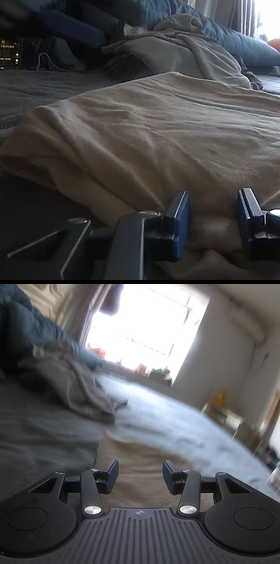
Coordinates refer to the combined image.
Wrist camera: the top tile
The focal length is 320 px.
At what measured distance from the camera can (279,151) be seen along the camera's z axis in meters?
0.162

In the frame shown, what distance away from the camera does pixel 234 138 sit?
0.579 ft

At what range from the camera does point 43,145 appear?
15.7 centimetres

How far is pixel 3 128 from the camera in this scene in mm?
265

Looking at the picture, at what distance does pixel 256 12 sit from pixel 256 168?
7.156 ft

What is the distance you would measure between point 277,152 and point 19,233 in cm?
13.9

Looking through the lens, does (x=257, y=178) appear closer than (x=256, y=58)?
Yes

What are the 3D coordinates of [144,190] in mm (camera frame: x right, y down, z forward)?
(1, 21, 136)

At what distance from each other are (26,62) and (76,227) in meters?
0.678

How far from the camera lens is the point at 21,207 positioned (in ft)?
0.536

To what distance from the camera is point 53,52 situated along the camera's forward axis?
0.716 meters

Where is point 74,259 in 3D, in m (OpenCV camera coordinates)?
(-0.017, 0.029, 0.075)

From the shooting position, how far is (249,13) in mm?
1976

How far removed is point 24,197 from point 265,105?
0.204 meters

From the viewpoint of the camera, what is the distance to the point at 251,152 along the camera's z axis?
0.164 meters

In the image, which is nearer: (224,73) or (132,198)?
(132,198)
